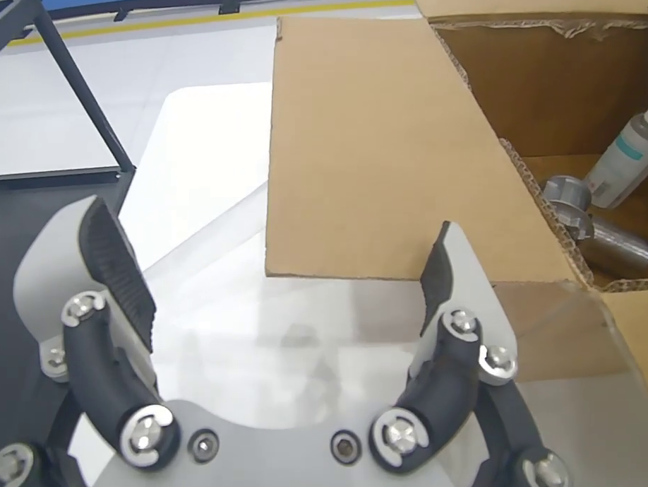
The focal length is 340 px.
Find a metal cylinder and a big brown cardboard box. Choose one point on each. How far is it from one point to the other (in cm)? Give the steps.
Metal cylinder: at (613, 248), depth ~ 25.6 cm
Big brown cardboard box: at (403, 126), depth ~ 18.0 cm
Gap across the image ~ 21.9 cm
Depth gap = 25.6 - 18.0 = 7.6 cm
Straight-line distance = sqrt(gap across the image**2 + depth gap**2) = sqrt(21.9**2 + 7.6**2) = 23.2 cm
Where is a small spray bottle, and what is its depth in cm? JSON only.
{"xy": [622, 160], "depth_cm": 27.2}
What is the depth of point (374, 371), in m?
0.257
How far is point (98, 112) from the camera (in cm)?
59.4
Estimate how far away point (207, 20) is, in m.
2.133
